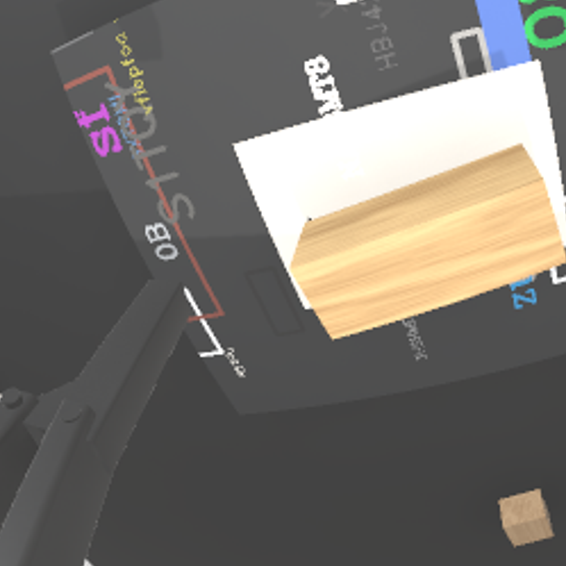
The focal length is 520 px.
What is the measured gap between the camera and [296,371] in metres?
0.214

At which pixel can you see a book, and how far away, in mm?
(444, 76), 134 mm

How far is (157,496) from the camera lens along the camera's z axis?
0.338 m

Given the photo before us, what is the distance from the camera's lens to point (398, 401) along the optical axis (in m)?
0.235

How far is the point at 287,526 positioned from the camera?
32.8cm

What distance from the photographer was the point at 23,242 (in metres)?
0.227

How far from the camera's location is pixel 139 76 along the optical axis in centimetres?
15.4

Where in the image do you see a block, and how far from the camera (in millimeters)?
(428, 244), 136 millimeters

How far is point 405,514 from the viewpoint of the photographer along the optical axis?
29.8cm

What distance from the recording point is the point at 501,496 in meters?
0.275
